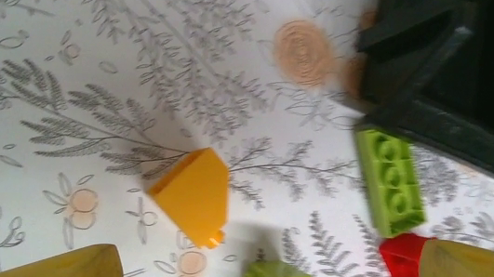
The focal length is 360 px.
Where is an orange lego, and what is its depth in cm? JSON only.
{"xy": [191, 194], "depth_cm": 14.8}
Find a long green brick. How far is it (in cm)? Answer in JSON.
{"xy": [385, 155], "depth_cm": 21.9}
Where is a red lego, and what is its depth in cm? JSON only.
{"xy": [400, 251], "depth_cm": 20.6}
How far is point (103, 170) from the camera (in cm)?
16.4
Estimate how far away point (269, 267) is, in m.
0.180
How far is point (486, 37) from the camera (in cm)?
27.4
